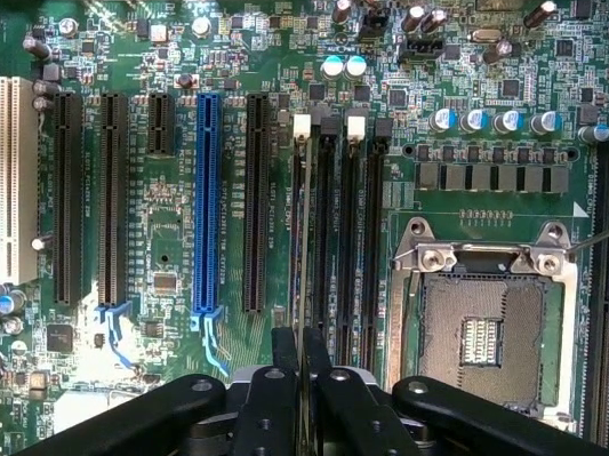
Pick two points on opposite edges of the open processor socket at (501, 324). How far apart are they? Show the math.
Physical span ≈ 7.7 cm
Opposite edges: (387, 321), (575, 326)
Span in the image = √((575 - 387)² + (326 - 321)²) = 188 px
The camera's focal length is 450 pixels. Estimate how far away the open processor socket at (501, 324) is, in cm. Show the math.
Distance from the camera = focal length · physical span / span in the image = 450 · 7.7 / 188 = 18.4 cm
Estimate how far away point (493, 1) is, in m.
0.175
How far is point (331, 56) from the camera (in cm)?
18.1
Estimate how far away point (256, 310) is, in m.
0.187
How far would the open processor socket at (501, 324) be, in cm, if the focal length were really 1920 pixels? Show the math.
Distance from the camera = focal length · physical span / span in the image = 1920 · 7.7 / 188 = 78.6 cm
